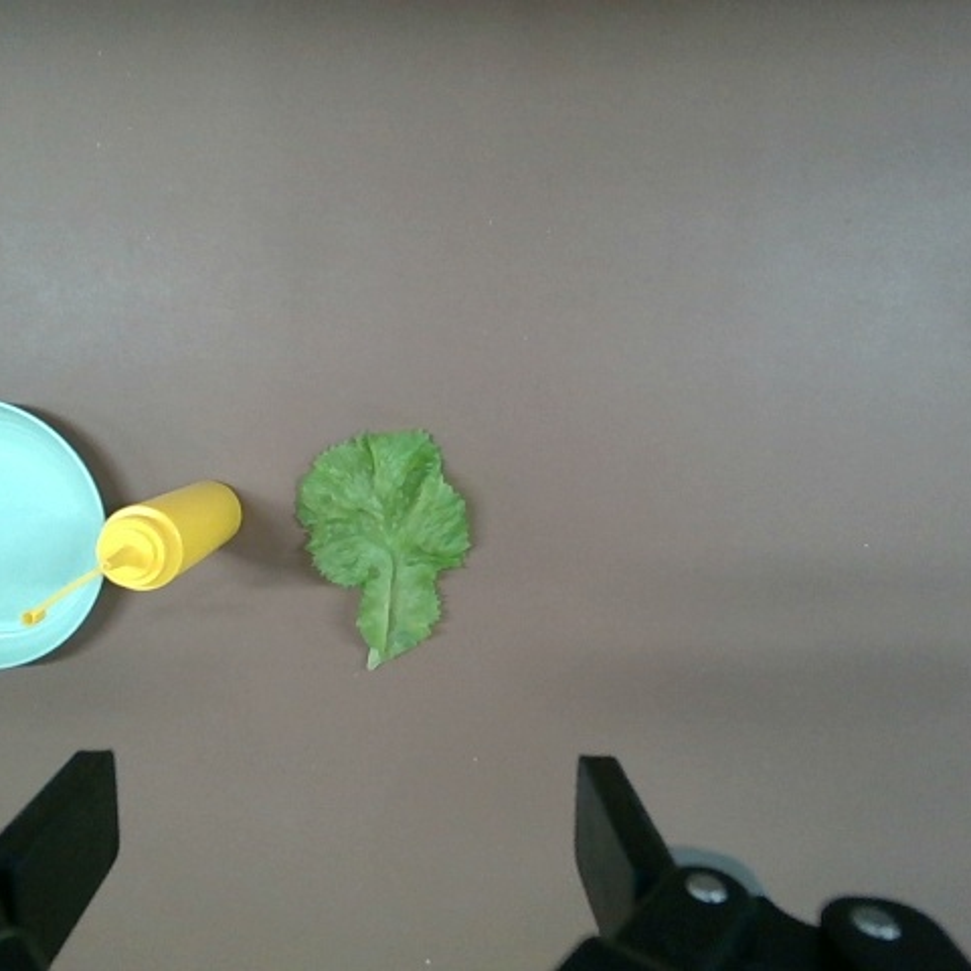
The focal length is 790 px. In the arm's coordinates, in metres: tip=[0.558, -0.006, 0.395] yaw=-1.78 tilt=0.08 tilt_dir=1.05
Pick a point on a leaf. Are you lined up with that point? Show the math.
Leaf: pixel (381, 510)
Where the gripper would land: (424, 523)
Error right in the picture ~ -0.030 m
Error up in the picture ~ 0.009 m
Picture right, in the arm's axes = (cos(yaw), sin(yaw)) = (cos(-1.78), sin(-1.78)) = (-0.208, -0.978)
Picture up, in the arm's axes = (-sin(yaw), cos(yaw)) = (0.978, -0.208)
Move = error right * picture right + error up * picture up = -0.030 * (-0.208, -0.978) + 0.009 * (0.978, -0.208) = (0.015, 0.027) m
Target = tip + move = (0.558, -0.006) + (0.015, 0.027) = (0.573, 0.021) m
Length of the move = sqrt(0.015**2 + 0.027**2) = 0.031 m
Lined up (within 0.02 m)? 0.031 >= 0.02, so no
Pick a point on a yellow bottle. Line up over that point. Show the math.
Yellow bottle: pixel (154, 537)
Where the gripper would land: (424, 523)
Error right in the picture ~ -0.140 m
Error up in the picture ~ 0.012 m
Picture right, in the arm's axes = (cos(yaw), sin(yaw)) = (cos(-1.78), sin(-1.78)) = (-0.208, -0.978)
Picture up, in the arm's axes = (-sin(yaw), cos(yaw)) = (0.978, -0.208)
Move = error right * picture right + error up * picture up = -0.140 * (-0.208, -0.978) + 0.012 * (0.978, -0.208) = (0.041, 0.134) m
Target = tip + move = (0.558, -0.006) + (0.041, 0.134) = (0.599, 0.128) m
Length of the move = sqrt(0.041**2 + 0.134**2) = 0.140 m
Lined up to begin with (within 0.02 m)? 0.140 >= 0.02, so no
